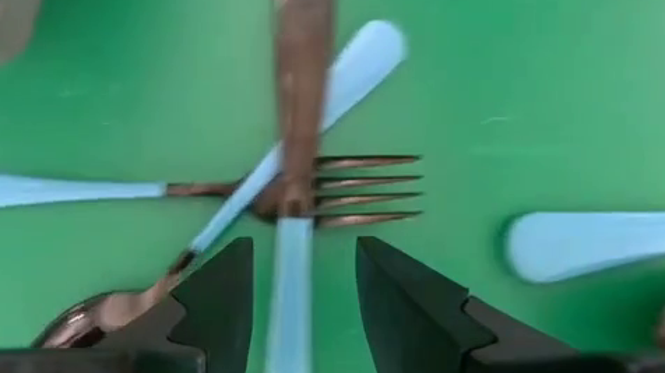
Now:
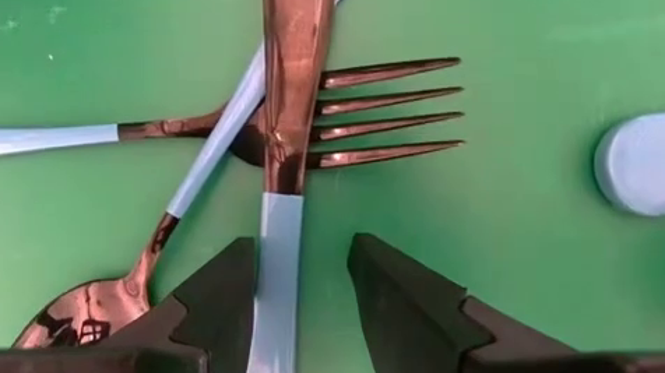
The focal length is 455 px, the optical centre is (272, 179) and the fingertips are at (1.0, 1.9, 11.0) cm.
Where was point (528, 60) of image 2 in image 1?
[463, 165]
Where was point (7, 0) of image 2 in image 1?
[73, 71]
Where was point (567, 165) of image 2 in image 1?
[484, 242]
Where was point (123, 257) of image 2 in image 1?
[143, 280]
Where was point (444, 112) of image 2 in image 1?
[408, 192]
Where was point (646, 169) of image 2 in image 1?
[536, 247]
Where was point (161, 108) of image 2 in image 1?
[193, 174]
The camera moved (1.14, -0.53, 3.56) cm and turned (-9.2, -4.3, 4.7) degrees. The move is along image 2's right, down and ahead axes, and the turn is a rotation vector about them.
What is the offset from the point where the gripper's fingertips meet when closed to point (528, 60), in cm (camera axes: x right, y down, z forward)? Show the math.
Same point in image 1: (463, 165)
Lens distortion: small, but there's too little parallax to triangulate reliably
Estimated depth ≈ 9.7 cm
Right of the camera = (x - centre x) · depth / focal length = (528 - 272) · 9.7 / 455 = 5.5 cm
Down from the camera = (y - centre y) · depth / focal length = (60 - 179) · 9.7 / 455 = -2.5 cm
Offset = (right, down, depth) - fingertips = (5.5, -2.5, 9.7) - (1.0, 1.9, 11.0) = (4.5, -4.4, -1.3) cm
Between the fingers? no
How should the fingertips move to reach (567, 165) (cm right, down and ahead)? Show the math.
Same point in image 1: (484, 242)
Lens distortion: small
Corrected for the turn = (484, 242) rotated by (9.2, 4.3, -4.7) degrees = (527, 150)
Disparity in x = 527 - 567 = -40 px
Pixels from centre = 527 - 272 = 255 px
Depth = (focal length · move right - pixels from centre · move ahead) / disparity = (455 · 1.14 - 255 · 3.56) / (-40) = (518.7 - 907.8) / (-40) = -389.1 / (-40) = 9.7 cm
Right of the camera = (x - centre x) · depth / focal length = (567 - 272) · 9.7 / 455 = 6.3 cm
Down from the camera = (y - centre y) · depth / focal length = (165 - 179) · 9.7 / 455 = -0.3 cm
Offset = (right, down, depth) - fingertips = (6.3, -0.3, 9.7) - (1.0, 1.9, 11.0) = (5.3, -2.2, -1.3) cm
Between the fingers? no
